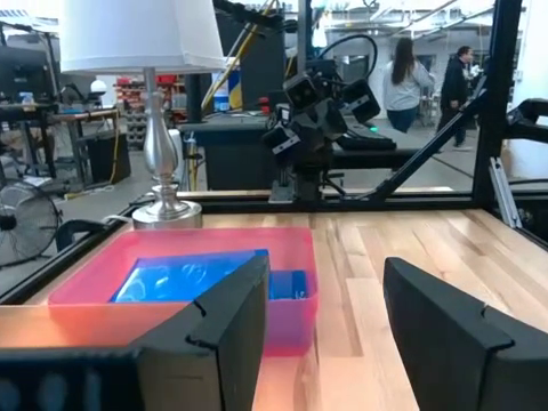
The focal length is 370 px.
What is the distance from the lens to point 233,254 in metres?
0.55

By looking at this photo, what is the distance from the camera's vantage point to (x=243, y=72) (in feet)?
4.65

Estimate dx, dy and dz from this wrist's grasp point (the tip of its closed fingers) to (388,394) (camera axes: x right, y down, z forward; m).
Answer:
(0.077, 0.134, 0.184)

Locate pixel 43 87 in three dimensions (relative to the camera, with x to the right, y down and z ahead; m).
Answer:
(-2.485, -1.279, 4.130)

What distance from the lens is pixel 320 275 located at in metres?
0.49

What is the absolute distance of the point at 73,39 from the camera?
1.747ft

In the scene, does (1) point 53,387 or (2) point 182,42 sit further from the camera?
(2) point 182,42

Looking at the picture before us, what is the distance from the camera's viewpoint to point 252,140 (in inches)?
42.53

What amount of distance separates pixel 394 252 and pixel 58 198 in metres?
4.32

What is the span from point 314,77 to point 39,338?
51.1 centimetres

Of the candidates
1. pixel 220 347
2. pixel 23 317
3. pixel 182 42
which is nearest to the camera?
pixel 220 347

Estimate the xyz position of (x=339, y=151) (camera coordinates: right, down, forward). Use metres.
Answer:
(0.196, -0.160, 1.088)

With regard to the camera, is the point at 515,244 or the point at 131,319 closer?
the point at 131,319

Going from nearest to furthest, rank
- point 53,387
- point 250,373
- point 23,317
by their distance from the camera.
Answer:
point 53,387 → point 250,373 → point 23,317

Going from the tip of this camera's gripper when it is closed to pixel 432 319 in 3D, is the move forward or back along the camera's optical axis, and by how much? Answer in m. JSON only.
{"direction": "back", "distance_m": 0.033}

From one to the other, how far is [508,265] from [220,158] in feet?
2.69

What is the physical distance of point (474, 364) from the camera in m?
0.06

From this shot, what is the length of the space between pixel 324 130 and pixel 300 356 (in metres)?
0.34

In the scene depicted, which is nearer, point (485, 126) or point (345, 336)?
point (345, 336)

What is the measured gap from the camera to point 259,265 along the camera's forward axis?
98mm

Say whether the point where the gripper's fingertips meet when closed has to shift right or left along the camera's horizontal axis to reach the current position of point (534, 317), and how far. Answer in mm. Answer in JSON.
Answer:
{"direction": "right", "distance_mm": 266}

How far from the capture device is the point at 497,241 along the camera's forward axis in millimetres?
567

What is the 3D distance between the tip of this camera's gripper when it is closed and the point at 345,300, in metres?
0.34

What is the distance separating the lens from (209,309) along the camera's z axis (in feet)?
0.23

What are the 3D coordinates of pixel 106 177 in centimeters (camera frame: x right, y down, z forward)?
(-206.9, -34.6, 470.3)

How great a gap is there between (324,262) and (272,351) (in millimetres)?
200

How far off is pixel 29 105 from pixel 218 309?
4861 mm
